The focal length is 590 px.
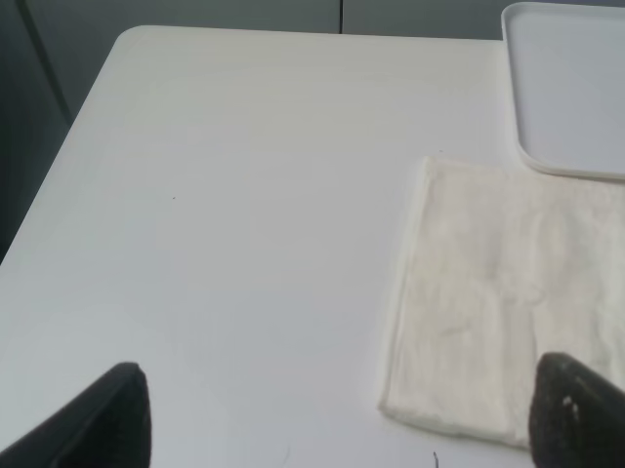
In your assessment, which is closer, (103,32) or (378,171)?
(378,171)

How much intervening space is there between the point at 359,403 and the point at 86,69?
0.651 metres

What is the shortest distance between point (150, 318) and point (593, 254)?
0.341 meters

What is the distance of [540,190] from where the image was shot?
1.684 feet

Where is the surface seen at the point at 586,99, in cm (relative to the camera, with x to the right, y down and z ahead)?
(27.1, -12.9, 58.9)

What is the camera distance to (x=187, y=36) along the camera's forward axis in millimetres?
670

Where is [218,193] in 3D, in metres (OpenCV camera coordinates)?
(-0.080, -0.033, 0.514)

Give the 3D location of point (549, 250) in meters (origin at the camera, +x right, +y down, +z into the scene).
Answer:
(0.187, 0.015, 0.469)

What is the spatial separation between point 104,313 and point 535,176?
0.374 m

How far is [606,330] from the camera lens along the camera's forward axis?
0.423m

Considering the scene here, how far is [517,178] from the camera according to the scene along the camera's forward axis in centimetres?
52.3

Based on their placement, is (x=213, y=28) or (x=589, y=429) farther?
(x=213, y=28)

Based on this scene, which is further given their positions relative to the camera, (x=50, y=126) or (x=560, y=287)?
(x=50, y=126)

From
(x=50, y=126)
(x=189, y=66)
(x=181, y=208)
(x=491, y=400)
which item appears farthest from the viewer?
(x=50, y=126)

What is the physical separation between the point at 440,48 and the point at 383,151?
183 mm

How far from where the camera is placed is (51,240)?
479mm

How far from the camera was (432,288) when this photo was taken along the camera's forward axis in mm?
448

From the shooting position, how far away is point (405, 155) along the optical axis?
545mm

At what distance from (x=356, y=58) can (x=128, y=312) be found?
0.370m

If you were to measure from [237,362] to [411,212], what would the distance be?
0.638ft

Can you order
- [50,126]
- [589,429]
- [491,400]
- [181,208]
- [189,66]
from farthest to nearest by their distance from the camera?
[50,126]
[189,66]
[181,208]
[491,400]
[589,429]

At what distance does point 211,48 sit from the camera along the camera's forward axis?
655 mm

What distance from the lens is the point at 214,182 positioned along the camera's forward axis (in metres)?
0.521
